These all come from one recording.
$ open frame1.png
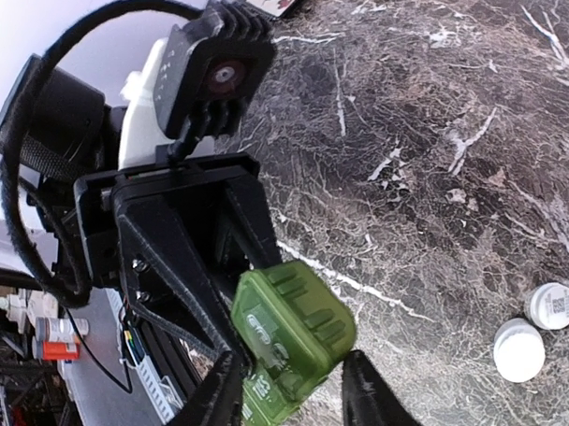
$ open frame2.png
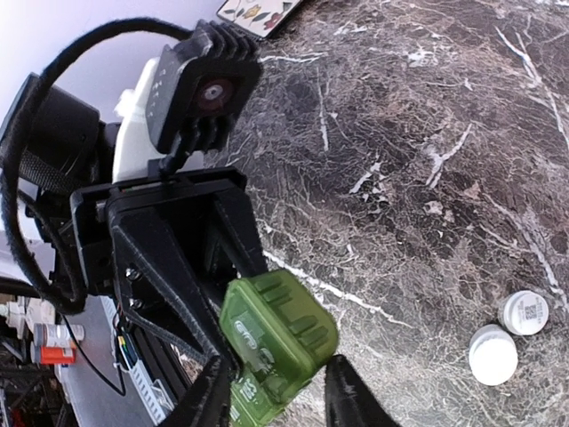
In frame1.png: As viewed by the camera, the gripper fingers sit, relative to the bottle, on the left.
